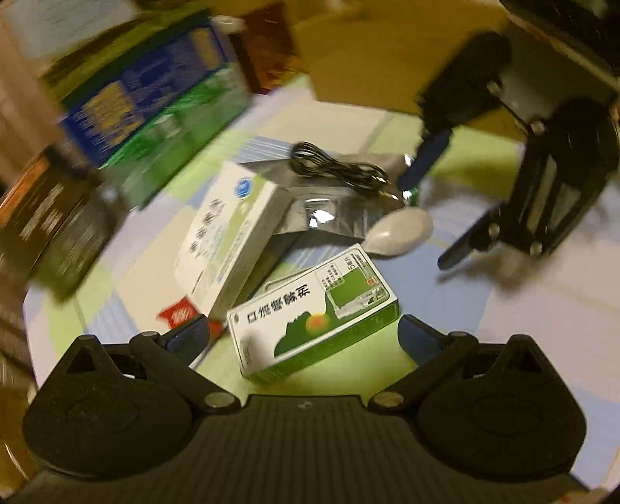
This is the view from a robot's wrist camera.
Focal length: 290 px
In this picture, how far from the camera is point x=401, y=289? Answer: 208 mm
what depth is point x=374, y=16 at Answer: 403 mm
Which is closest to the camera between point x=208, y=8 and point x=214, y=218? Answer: point x=214, y=218
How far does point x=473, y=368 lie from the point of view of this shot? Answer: 78 mm
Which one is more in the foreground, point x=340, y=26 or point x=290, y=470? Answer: point x=290, y=470
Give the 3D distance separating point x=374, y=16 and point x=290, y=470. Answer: 610 mm
